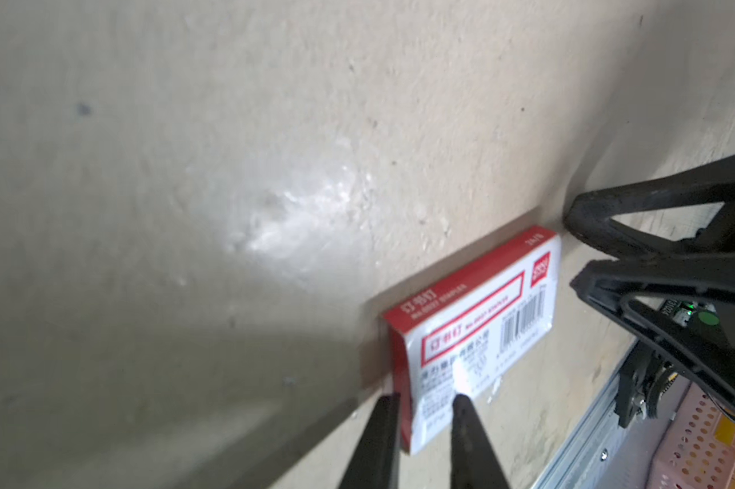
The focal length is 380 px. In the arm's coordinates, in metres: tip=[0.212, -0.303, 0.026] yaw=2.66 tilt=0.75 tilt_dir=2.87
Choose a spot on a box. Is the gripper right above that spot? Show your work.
Box: at (463, 329)
Going straight down, the gripper lands at: (407, 406)
Offset right in the image ~ 0.021 m
Offset up in the image ~ 0.011 m
Image right, in the arm's axes = (cos(yaw), sin(yaw)) = (cos(2.66), sin(2.66)) = (-0.886, 0.463)
Image up, in the arm's axes = (-sin(yaw), cos(yaw)) = (-0.463, -0.886)
Move = offset right * image right + offset up * image up = 0.021 * (-0.886, 0.463) + 0.011 * (-0.463, -0.886) = (-0.024, 0.000) m
New position = tip + move = (0.212, -0.303) + (-0.024, 0.000) = (0.188, -0.303) m
Distance to move = sqrt((-0.024)**2 + 0.000**2) = 0.024 m
Lined up (within 0.02 m)? 0.024 >= 0.02, so no
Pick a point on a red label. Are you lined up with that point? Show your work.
Red label: at (539, 272)
Going straight down, the gripper lands at: (407, 406)
Offset right in the image ~ 0.058 m
Offset up in the image ~ 0.014 m
Image right, in the arm's axes = (cos(yaw), sin(yaw)) = (cos(2.66), sin(2.66)) = (-0.886, 0.463)
Image up, in the arm's axes = (-sin(yaw), cos(yaw)) = (-0.463, -0.886)
Move = offset right * image right + offset up * image up = 0.058 * (-0.886, 0.463) + 0.014 * (-0.463, -0.886) = (-0.058, 0.014) m
New position = tip + move = (0.212, -0.303) + (-0.058, 0.014) = (0.154, -0.289) m
Distance to move = sqrt((-0.058)**2 + 0.014**2) = 0.060 m
Lined up (within 0.02 m)? 0.060 >= 0.02, so no
